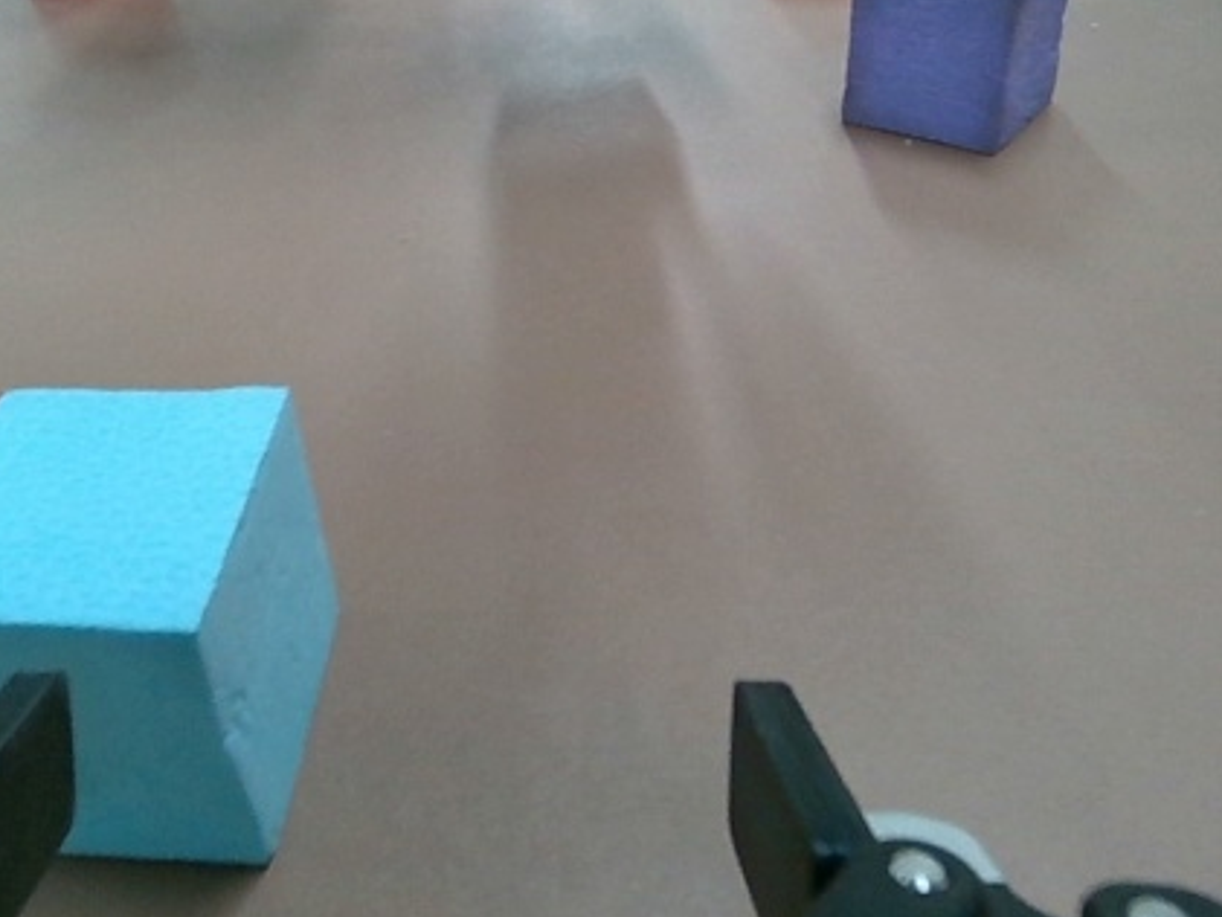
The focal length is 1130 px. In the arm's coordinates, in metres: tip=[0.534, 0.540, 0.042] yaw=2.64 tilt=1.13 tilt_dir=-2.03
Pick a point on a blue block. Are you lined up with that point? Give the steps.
Blue block: pixel (114, 538)
Where the gripper would land, going straight down: (453, 903)
Gap right in the image ≈ -0.049 m
Gap up in the image ≈ 0.029 m
Image right, in the arm's axes = (cos(yaw), sin(yaw)) = (cos(2.64), sin(2.64)) = (-0.877, 0.481)
Image up, in the arm's axes = (-sin(yaw), cos(yaw)) = (-0.481, -0.877)
Move = gap right * image right + gap up * image up = -0.049 * (-0.877, 0.481) + 0.029 * (-0.481, -0.877) = (0.029, -0.049) m
New position = tip + move = (0.534, 0.540) + (0.029, -0.049) = (0.563, 0.491) m
Distance to move = sqrt(0.029^2 + (-0.049)^2) = 0.057 m
Lined up (within 0.02 m)? 0.057 >= 0.02, so no
